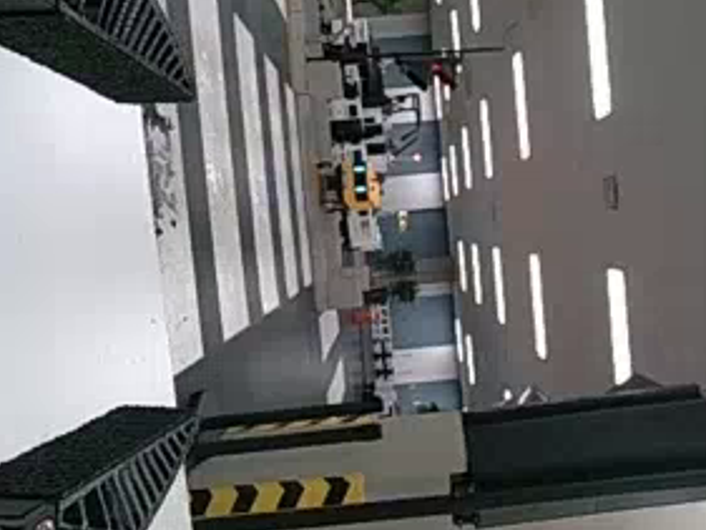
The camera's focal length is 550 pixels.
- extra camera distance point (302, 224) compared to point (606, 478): 4.66 m
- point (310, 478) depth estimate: 2.31 m
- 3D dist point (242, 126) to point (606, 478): 3.33 m
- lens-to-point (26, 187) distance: 0.43 m
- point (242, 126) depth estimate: 3.98 m
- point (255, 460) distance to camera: 2.55 m
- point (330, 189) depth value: 7.24 m
